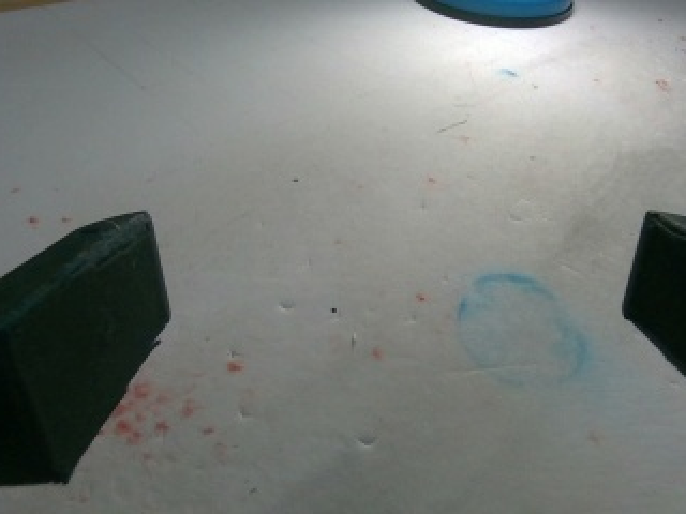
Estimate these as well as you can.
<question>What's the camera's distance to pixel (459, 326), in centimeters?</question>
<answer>16.4 cm</answer>
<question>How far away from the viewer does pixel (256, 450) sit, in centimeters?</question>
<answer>13.3 cm</answer>
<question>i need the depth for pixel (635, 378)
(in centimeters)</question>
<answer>15.1 cm</answer>
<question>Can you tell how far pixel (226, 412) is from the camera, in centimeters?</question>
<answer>14.1 cm</answer>
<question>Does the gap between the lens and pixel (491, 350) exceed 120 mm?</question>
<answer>Yes</answer>
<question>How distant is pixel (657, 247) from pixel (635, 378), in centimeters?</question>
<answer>10.6 cm</answer>
